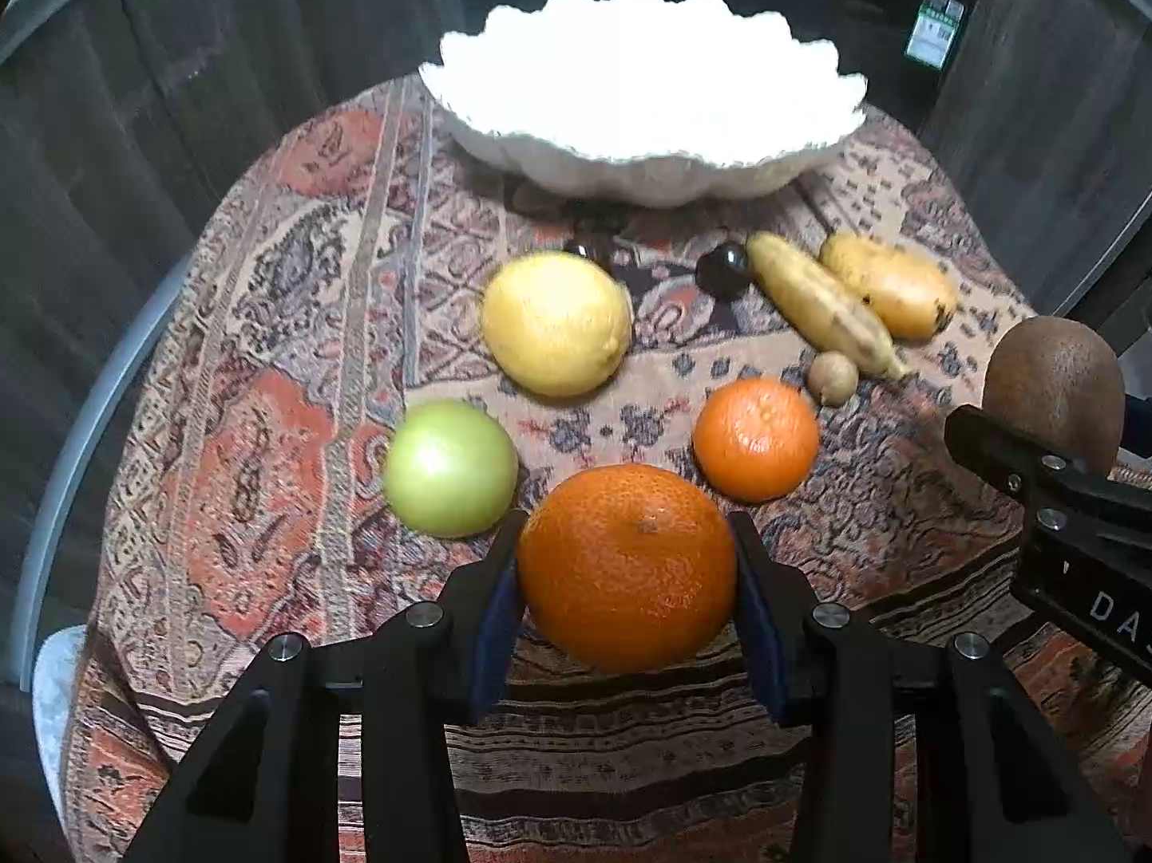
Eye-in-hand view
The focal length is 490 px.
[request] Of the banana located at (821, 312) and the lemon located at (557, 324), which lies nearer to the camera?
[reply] the lemon
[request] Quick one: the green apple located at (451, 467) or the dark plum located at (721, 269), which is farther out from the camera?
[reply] the dark plum
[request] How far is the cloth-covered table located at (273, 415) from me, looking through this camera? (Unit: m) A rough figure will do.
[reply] 0.19 metres
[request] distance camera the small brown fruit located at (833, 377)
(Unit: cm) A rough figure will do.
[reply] 20 centimetres
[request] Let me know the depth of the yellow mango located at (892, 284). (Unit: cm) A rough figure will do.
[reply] 21 centimetres
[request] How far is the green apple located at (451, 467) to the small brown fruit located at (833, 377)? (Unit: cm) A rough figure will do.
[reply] 16 centimetres
